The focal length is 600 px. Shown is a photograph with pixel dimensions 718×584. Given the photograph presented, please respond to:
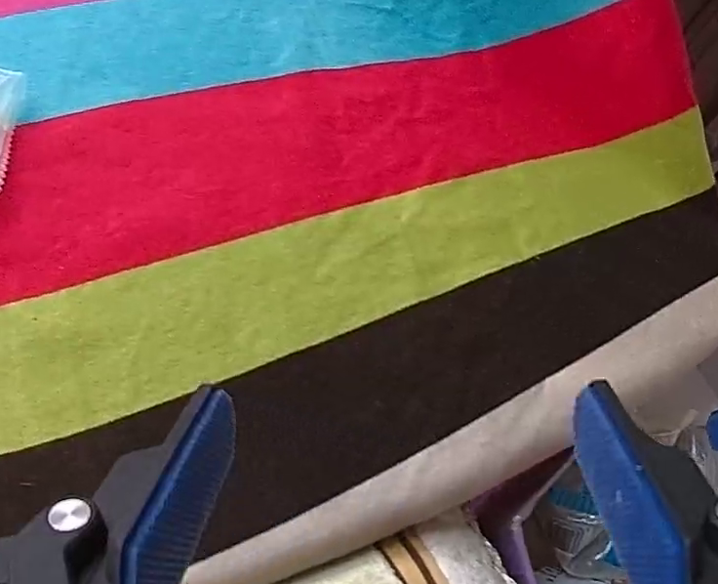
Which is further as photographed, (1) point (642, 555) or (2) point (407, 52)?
(2) point (407, 52)

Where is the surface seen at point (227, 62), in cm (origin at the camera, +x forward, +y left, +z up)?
(23.1, 5.6, 9.4)

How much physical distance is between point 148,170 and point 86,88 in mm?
47

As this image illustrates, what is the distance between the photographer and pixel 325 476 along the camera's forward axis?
170mm

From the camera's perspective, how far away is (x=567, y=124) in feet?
0.921

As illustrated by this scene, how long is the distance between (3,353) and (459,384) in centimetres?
14.5

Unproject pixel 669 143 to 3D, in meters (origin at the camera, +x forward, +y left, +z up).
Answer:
(0.278, -0.162, 0.076)

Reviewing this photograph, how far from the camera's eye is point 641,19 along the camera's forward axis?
0.861ft

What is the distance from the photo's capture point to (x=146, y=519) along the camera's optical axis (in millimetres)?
79

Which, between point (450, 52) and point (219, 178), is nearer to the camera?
point (219, 178)

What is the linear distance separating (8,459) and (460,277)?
0.537 feet

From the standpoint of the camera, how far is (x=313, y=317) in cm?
19.3

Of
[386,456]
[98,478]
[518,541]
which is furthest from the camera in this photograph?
[518,541]

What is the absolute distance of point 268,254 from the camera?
0.649 ft

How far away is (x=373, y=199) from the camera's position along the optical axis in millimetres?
222

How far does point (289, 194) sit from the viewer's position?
21.1 cm

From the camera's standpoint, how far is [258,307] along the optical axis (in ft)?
0.618

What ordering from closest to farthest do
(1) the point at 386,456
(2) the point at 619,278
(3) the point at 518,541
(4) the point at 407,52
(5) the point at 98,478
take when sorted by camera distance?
(5) the point at 98,478, (1) the point at 386,456, (3) the point at 518,541, (2) the point at 619,278, (4) the point at 407,52

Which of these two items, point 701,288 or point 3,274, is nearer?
point 3,274

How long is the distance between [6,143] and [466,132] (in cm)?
18.8

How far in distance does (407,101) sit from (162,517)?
0.697ft

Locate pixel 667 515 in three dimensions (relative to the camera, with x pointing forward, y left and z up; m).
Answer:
(0.074, -0.043, -0.033)

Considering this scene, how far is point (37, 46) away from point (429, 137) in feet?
0.560
